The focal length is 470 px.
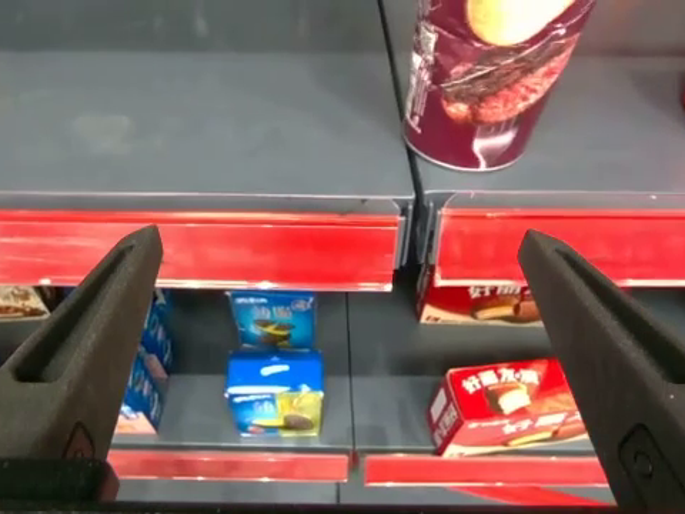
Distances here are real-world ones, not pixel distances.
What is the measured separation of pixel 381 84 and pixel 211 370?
0.436m

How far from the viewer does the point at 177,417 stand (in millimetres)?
554

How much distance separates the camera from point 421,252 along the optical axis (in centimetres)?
24.8

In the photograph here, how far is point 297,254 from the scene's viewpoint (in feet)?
0.781

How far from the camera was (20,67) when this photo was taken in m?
0.284

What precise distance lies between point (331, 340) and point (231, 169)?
1.370 feet

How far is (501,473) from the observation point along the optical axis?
57.4cm

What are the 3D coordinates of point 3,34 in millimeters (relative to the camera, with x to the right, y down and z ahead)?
(-234, -154, 304)

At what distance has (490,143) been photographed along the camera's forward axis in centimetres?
23.2

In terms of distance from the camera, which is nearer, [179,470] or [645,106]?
[645,106]

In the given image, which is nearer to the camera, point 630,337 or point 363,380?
point 630,337

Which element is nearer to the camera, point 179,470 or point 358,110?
point 358,110

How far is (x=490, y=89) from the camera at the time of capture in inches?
8.31

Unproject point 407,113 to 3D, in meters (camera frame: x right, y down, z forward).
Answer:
(0.034, -0.076, 0.249)

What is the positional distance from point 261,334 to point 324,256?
36.4 centimetres

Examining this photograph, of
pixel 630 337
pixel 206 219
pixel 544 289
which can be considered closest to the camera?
pixel 630 337

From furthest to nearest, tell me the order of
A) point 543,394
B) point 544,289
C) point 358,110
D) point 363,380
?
point 363,380 > point 543,394 > point 358,110 > point 544,289

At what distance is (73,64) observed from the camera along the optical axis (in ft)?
0.946

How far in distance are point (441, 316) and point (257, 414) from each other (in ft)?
0.927

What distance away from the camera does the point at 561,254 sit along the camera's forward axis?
0.372 feet

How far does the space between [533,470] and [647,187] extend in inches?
17.63

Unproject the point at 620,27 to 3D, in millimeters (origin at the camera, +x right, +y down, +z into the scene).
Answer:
(188, -156, 327)

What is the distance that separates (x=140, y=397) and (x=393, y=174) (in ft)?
1.359
